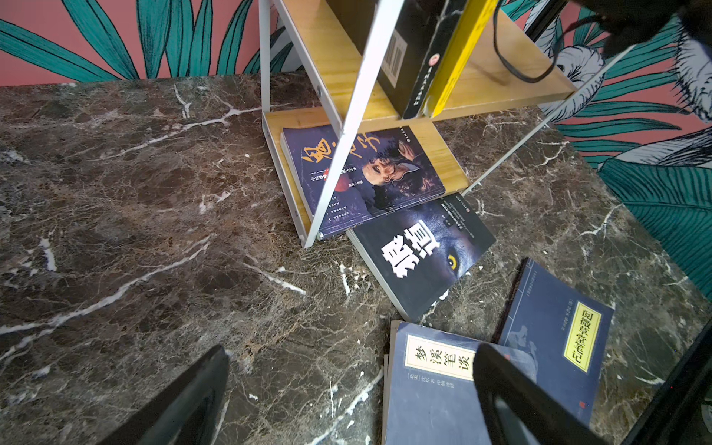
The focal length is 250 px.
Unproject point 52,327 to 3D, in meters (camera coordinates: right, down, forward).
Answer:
(-0.286, 0.102, 0.240)

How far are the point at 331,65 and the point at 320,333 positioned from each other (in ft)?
0.856

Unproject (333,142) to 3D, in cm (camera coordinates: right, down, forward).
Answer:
(-2.2, -9.8, 36.1)

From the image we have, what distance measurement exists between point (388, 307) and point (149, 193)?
1.109ft

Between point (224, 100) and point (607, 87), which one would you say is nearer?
point (224, 100)

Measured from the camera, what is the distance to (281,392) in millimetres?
263

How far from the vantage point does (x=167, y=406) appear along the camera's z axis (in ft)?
0.213

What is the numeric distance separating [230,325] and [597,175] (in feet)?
2.684

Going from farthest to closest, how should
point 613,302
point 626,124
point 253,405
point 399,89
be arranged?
point 626,124 > point 613,302 > point 253,405 > point 399,89

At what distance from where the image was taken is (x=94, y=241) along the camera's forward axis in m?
0.280

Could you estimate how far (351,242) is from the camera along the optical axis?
35.8 centimetres

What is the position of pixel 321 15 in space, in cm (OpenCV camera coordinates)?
(-2.3, -15.7, 21.0)

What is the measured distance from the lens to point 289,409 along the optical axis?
0.846 ft

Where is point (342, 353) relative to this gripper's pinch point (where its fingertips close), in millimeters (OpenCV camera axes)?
(-6, 102, 199)

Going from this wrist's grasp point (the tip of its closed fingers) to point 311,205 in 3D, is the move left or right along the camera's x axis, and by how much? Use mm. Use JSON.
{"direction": "left", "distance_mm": 45}

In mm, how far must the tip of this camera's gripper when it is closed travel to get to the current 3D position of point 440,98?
159

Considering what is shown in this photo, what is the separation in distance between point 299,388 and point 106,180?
0.332m

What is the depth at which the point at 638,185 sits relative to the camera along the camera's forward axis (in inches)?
23.35

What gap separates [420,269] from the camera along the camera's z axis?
0.349 metres

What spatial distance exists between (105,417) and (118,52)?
0.431 meters

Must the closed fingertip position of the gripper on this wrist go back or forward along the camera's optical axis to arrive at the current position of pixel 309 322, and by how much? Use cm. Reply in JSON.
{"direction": "forward", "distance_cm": 20.5}

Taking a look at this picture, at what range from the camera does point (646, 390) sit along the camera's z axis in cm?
37.2

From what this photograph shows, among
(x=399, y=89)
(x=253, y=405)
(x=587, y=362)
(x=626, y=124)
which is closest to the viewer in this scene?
(x=399, y=89)

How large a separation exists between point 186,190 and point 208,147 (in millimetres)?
73

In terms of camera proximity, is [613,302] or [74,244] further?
[613,302]

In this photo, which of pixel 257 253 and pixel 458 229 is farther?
pixel 458 229

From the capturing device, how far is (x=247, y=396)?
254 mm
